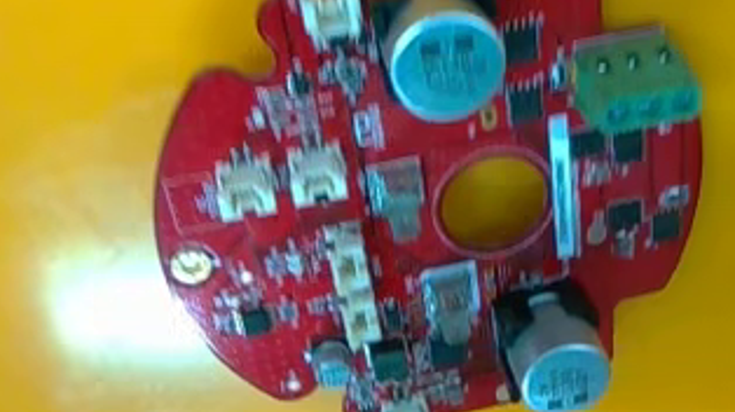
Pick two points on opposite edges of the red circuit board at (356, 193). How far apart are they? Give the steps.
True size ≈ 9.1 cm
Edge pixels: (155, 223), (702, 144)
Size in the image = √((702 - 155)² + (223 - 144)²) = 553 px
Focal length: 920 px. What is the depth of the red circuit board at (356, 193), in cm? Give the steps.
Distance from the camera = focal length × true size / size in the image = 920 × 9.1 / 553 = 15.1 cm
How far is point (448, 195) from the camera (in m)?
0.154
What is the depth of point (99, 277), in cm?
16.6
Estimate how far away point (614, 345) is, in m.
0.181
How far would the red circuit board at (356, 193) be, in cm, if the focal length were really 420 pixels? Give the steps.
Distance from the camera = focal length × true size / size in the image = 420 × 9.1 / 553 = 6.9 cm
